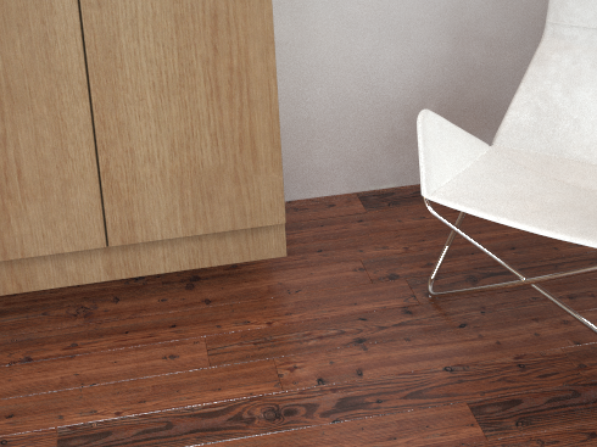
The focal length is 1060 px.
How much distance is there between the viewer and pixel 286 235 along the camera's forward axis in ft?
10.2

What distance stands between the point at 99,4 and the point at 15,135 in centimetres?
37

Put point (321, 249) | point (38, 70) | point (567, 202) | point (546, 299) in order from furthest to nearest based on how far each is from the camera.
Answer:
1. point (321, 249)
2. point (546, 299)
3. point (567, 202)
4. point (38, 70)

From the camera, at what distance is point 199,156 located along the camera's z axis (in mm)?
2548

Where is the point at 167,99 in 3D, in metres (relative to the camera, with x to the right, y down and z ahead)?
(-0.31, -0.29, 2.47)

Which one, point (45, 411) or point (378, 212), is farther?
point (378, 212)

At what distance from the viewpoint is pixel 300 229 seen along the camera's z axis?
10.3 ft

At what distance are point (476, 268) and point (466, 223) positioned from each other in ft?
0.86

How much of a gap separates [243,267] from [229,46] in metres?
0.73

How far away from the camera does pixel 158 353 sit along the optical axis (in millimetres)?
2605

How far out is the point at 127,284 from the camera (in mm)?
2905

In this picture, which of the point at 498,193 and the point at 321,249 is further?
the point at 321,249

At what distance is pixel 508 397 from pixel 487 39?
124cm

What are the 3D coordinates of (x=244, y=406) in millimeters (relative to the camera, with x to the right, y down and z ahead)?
(-119, 389, 2407)

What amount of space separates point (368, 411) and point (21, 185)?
0.94m

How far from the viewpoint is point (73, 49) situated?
93.6 inches

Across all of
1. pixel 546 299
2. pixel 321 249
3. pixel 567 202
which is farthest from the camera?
pixel 321 249

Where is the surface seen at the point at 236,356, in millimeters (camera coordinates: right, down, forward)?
(-145, 305, 2578)

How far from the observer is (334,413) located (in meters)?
2.37

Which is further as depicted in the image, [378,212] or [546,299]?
[378,212]

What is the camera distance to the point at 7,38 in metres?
2.34

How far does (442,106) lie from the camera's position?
3.27 meters

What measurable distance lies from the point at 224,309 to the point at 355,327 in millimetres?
341
